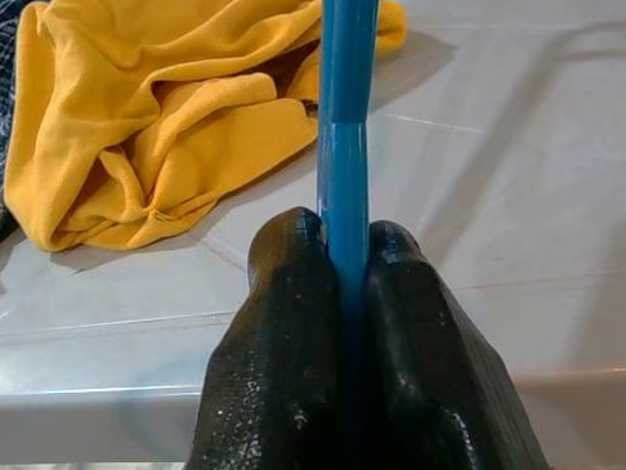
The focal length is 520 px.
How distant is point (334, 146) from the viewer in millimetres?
88

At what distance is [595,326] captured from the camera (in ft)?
0.508

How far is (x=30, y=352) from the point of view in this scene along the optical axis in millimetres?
208

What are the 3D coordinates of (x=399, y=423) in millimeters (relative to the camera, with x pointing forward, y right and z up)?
(60, 10, -21)

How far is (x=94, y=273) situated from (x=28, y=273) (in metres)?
0.044

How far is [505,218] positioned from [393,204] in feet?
0.150

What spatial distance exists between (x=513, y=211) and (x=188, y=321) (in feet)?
0.430

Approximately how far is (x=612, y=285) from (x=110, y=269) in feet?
0.655

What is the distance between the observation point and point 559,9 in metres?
0.337

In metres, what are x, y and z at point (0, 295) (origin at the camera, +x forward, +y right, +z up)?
(0.245, -0.152, -0.029)

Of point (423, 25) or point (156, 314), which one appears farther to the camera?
point (423, 25)

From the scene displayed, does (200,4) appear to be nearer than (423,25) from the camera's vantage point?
Yes

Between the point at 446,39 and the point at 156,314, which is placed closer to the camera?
the point at 156,314

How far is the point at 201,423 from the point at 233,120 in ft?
0.678

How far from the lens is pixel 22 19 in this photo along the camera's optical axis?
277 millimetres

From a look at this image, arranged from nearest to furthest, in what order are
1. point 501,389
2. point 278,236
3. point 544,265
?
point 501,389 → point 278,236 → point 544,265

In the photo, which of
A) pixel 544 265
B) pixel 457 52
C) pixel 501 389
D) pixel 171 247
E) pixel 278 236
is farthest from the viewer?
pixel 457 52

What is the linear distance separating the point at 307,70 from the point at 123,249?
5.43 inches

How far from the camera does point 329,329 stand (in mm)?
66

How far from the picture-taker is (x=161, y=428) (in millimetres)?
182

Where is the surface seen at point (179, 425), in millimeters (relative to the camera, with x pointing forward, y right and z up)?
(179, -47, -67)

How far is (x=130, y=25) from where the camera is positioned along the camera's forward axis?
0.260 meters

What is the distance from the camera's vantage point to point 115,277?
0.753 ft
